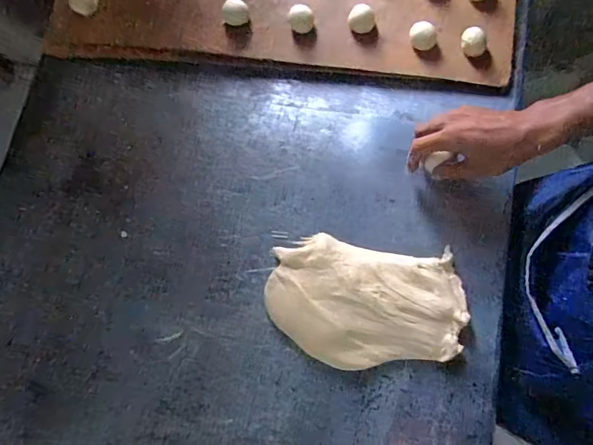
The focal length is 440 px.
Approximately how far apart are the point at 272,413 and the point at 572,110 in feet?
1.477

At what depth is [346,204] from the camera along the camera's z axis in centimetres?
54.4

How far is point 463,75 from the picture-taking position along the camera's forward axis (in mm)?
548

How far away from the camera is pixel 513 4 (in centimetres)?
55.5

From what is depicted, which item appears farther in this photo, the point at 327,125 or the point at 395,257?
the point at 327,125

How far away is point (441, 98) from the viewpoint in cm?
56.1

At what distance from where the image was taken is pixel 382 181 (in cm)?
53.8

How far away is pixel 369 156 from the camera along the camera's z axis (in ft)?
1.811

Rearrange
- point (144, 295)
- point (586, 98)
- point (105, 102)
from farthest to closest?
point (105, 102), point (144, 295), point (586, 98)

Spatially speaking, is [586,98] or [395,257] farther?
[395,257]

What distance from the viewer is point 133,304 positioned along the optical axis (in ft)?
1.842

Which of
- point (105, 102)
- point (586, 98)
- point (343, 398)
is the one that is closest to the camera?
point (586, 98)

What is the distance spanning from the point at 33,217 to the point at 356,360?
419 mm

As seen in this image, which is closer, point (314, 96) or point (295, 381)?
point (295, 381)

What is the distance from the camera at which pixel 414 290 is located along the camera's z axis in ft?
1.609

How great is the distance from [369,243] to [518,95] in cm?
27.8

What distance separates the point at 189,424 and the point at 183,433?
10 millimetres

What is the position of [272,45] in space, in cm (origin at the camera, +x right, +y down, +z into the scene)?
(-3.0, -23.5, 59.5)

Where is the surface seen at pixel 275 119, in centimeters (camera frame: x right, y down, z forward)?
(-2.5, -13.3, 58.4)

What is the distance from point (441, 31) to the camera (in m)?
0.566

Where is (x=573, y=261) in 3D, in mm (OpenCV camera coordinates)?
(283, 40, 417)

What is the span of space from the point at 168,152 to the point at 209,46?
152mm

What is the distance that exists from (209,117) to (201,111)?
0.051 ft
